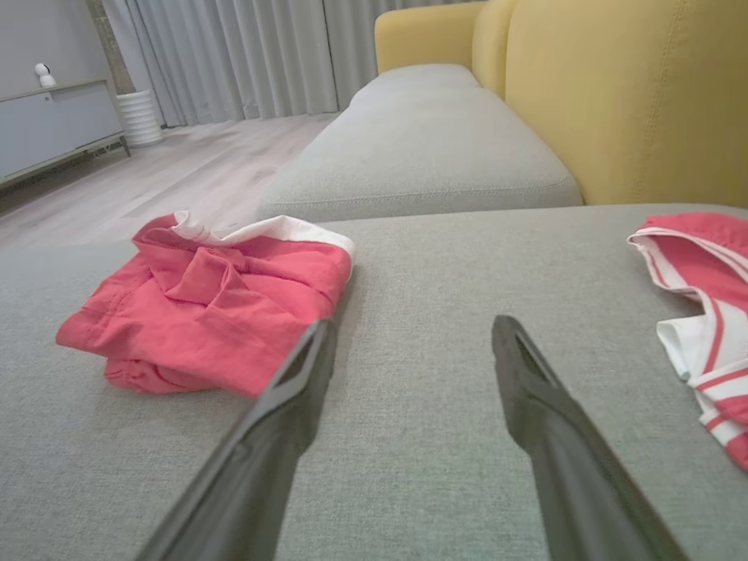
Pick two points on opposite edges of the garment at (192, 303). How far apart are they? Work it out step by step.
Physical size ≈ 15.4 cm
Edges: (88, 299), (334, 309)
Size in the image = √((334 - 88)² + (309 - 299)²) = 246 px
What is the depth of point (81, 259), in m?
0.44
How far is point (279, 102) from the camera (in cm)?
362.3
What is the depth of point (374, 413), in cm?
21.9
